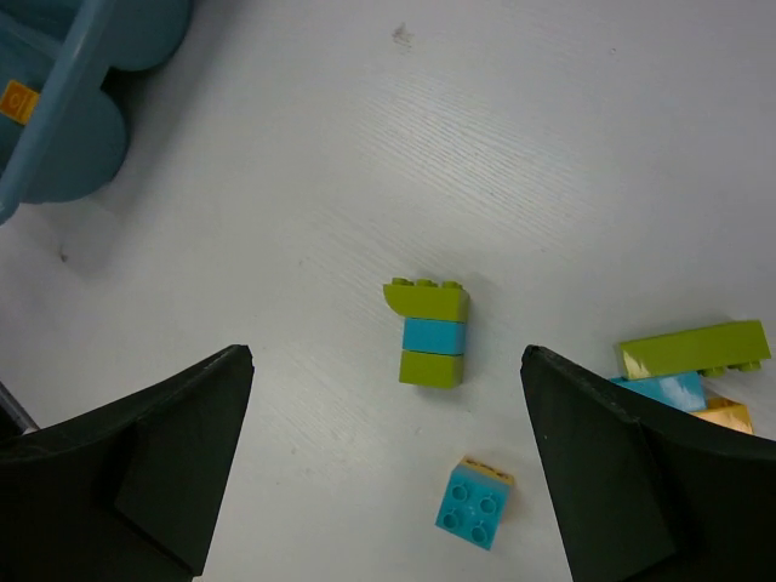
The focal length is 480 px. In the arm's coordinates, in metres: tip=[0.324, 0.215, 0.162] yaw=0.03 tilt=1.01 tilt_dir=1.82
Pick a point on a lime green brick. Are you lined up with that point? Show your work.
Lime green brick: at (736, 344)
Going straight down, the gripper lands at: (472, 351)
Error right in the picture ~ 0.132 m
Error up in the picture ~ 0.003 m
Picture right, in the arm's axes = (cos(yaw), sin(yaw)) = (cos(0.03), sin(0.03)) = (1.000, 0.030)
Picture up, in the arm's axes = (-sin(yaw), cos(yaw)) = (-0.030, 1.000)
Move = error right * picture right + error up * picture up = 0.132 * (1.000, 0.030) + 0.003 * (-0.030, 1.000) = (0.132, 0.007) m
New position = tip + move = (0.324, 0.215) + (0.132, 0.007) = (0.456, 0.222) m
Length of the move = sqrt(0.132**2 + 0.007**2) = 0.132 m
Lined up (within 0.02 m)? 0.132 >= 0.02, so no
